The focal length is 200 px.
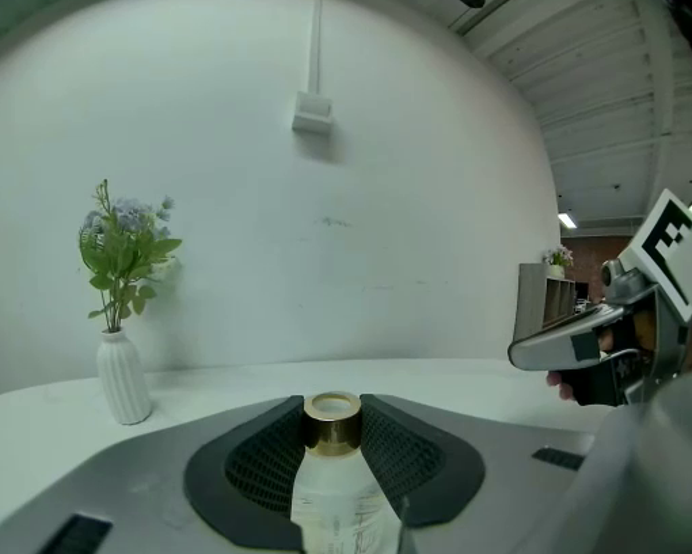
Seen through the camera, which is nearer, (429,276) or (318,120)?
(318,120)

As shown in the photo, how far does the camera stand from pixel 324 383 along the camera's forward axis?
12.90 inches

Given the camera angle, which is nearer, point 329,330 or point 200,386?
point 200,386

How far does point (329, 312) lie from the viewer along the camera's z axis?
44.5cm

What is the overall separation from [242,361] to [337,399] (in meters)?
0.352

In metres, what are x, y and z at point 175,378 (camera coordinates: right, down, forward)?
(-0.310, 0.181, 0.273)

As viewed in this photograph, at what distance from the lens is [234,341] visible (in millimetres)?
361

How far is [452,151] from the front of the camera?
2.058 ft

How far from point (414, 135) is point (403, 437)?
722 millimetres

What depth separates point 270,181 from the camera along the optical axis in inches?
15.53

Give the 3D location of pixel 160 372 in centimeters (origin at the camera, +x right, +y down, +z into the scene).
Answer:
(-35.6, 17.9, 27.8)

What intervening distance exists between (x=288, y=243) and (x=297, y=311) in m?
0.143

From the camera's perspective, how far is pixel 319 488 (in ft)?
0.404

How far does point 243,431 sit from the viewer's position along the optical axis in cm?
5.8

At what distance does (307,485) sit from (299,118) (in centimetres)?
59.1

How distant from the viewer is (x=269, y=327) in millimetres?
391

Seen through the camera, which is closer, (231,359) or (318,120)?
(231,359)
